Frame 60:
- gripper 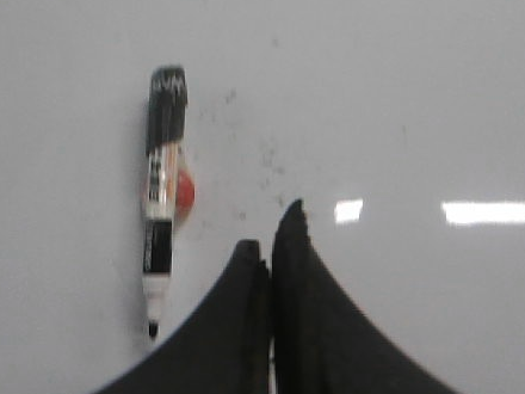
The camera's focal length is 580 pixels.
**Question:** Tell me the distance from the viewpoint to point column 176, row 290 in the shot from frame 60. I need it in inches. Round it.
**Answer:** 13 inches

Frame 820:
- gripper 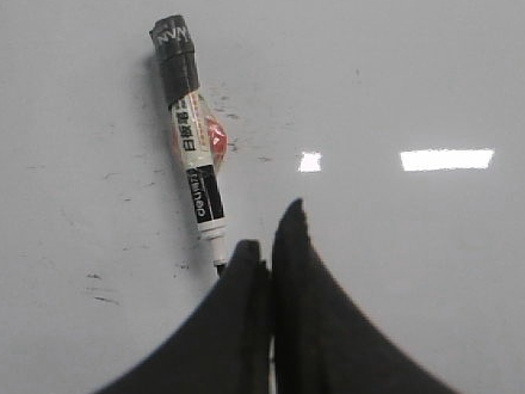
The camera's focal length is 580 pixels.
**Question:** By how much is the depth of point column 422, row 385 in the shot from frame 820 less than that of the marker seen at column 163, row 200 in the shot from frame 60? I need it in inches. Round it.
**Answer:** 10 inches

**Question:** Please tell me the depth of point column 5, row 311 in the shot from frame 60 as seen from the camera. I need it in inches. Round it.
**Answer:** 13 inches

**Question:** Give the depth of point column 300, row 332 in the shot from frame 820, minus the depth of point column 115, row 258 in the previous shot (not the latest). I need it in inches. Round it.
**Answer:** -10 inches

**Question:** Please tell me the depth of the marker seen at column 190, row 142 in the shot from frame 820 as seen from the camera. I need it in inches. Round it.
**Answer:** 12 inches

